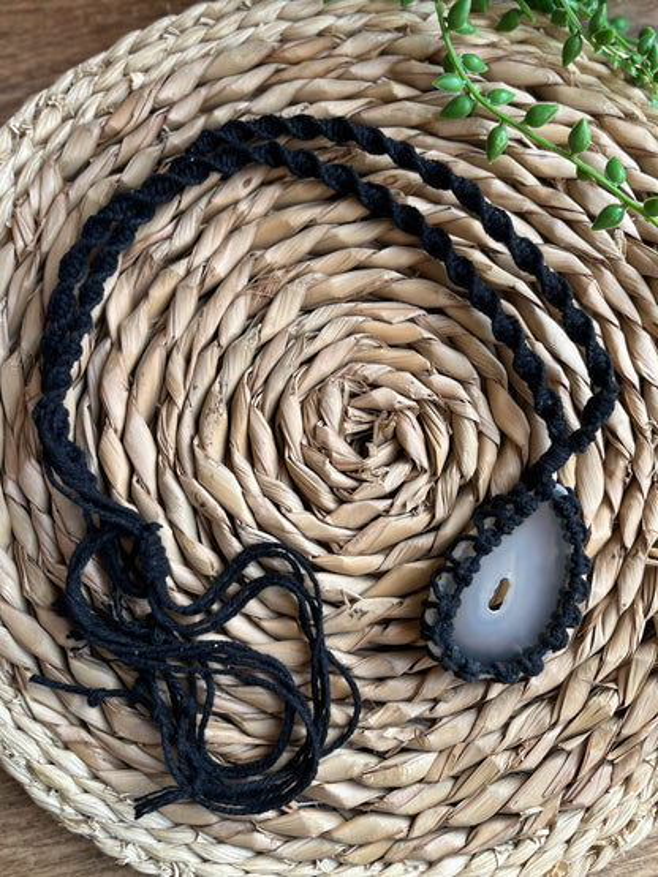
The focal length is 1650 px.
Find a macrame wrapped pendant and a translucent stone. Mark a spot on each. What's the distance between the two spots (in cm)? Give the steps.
Macrame wrapped pendant: pixel (510, 587), depth ≈ 55.8 cm
Translucent stone: pixel (513, 588), depth ≈ 55.8 cm
Offset across the image ≈ 0.1 cm
Depth offset = 55.8 − 55.8 = 0.0 cm
Distance = √(offset across the image² + depth offset²) = √(0.1² + 0.0²) = 0.1 cm
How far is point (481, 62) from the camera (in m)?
0.57
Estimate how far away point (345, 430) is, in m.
0.58
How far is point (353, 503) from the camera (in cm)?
57.2
